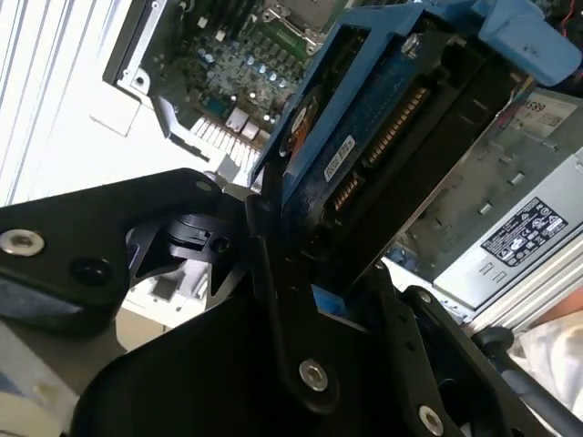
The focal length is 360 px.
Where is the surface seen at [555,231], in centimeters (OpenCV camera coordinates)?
(25.0, 1.4, 33.7)

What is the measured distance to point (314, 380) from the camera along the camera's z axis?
0.216 feet

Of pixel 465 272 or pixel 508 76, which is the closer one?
pixel 508 76

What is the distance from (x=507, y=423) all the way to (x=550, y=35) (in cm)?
8.7

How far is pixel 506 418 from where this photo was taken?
8.1cm

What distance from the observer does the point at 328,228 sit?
111mm

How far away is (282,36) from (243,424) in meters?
0.397

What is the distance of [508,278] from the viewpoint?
1.188 feet

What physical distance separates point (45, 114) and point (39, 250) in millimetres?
475

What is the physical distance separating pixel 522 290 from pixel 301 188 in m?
0.624

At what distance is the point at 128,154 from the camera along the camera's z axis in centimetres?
34.8

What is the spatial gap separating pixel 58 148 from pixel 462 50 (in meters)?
0.511

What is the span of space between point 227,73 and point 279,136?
25.3 cm

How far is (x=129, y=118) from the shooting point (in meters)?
0.276

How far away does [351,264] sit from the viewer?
0.114 meters

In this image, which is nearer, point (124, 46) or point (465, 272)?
point (124, 46)

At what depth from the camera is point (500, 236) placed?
33.9 centimetres

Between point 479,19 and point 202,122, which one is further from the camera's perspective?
point 202,122

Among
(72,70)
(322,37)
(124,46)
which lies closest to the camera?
(124,46)

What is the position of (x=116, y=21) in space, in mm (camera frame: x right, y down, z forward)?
(-121, -135, 248)

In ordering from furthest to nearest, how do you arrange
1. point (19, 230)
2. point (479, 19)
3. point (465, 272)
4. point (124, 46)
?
point (465, 272)
point (124, 46)
point (479, 19)
point (19, 230)

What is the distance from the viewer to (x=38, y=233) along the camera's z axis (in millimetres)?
69

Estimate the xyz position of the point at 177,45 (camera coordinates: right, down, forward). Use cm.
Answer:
(-11.9, -18.1, 37.7)
